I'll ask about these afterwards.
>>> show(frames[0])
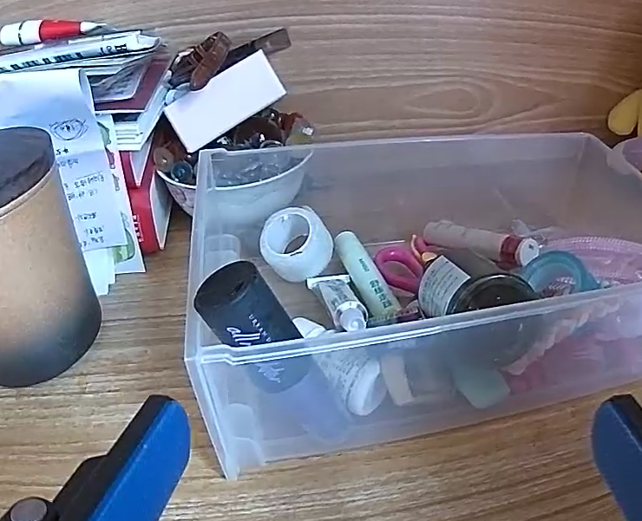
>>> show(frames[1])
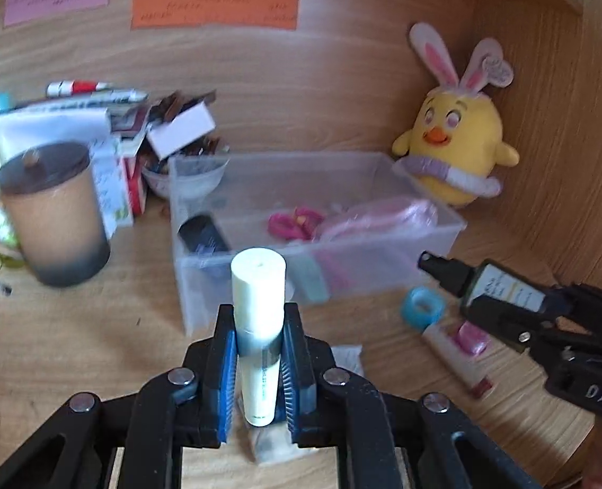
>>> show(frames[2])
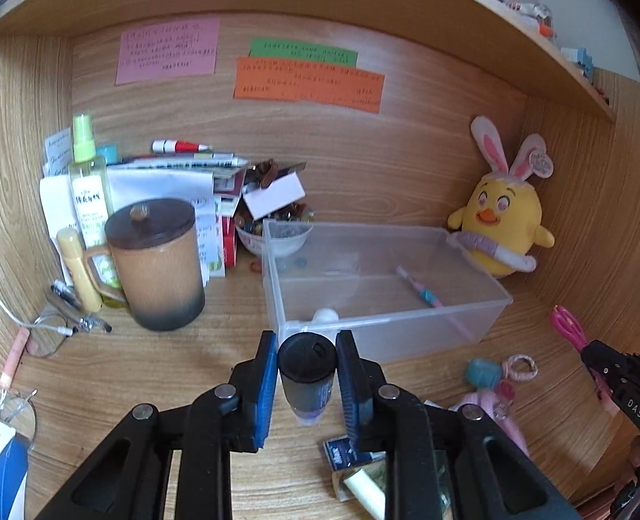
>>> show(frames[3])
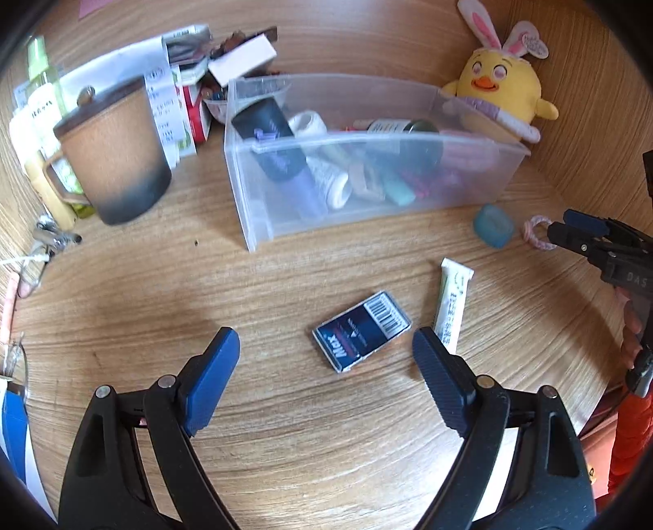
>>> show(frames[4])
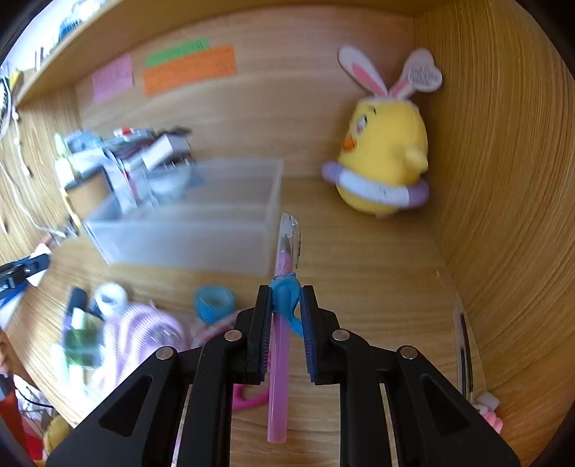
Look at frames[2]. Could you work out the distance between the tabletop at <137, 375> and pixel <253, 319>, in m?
Close to 0.137 m.
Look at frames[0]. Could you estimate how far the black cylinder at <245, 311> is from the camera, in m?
Approximately 0.177 m.
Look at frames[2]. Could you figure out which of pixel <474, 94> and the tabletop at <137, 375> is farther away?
Pixel <474, 94> is the more distant one.
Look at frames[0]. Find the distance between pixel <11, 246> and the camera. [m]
It's about 0.212 m away.
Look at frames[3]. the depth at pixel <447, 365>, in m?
Depth: 0.078 m.
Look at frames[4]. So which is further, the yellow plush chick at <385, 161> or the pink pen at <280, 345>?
The yellow plush chick is further away.
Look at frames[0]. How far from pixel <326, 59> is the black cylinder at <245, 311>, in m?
Straight line: 0.267 m.
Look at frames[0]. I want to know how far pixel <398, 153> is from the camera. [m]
Around 0.312 m.
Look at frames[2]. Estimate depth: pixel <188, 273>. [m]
Somewhere near 0.236 m.
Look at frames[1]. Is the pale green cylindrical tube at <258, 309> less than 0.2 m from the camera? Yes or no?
Yes.
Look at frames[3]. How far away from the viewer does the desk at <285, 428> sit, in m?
Roughly 0.102 m from the viewpoint.
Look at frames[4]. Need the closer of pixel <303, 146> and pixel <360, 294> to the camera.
Closer: pixel <360, 294>
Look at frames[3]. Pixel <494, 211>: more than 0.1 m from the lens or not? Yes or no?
Yes.
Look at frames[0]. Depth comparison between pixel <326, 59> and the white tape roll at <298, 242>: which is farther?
Pixel <326, 59>.
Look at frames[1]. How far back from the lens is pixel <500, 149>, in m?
Pixel <500, 149> sits about 0.367 m away.
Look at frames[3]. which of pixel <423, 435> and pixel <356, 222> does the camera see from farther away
Pixel <356, 222> is deeper.
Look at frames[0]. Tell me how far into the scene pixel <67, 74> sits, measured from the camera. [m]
0.226 m or so.
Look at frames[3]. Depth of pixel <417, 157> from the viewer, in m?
I'd estimate 0.143 m.
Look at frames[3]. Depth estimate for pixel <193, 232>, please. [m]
Around 0.169 m.
